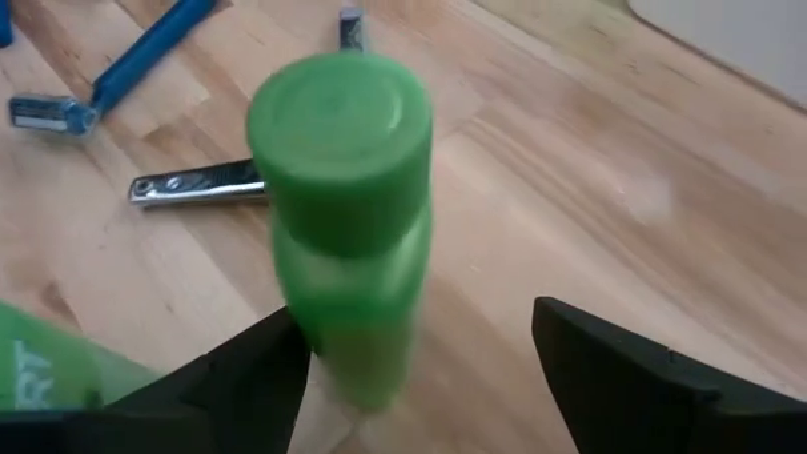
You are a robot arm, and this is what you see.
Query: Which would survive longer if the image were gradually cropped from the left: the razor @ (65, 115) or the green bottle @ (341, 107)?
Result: the green bottle
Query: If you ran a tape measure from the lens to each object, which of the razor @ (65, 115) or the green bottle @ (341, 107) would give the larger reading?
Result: the razor
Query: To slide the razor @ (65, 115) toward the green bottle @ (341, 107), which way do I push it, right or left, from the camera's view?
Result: right
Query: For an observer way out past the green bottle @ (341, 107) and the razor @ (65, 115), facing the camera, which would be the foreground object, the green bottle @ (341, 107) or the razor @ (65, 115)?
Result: the razor
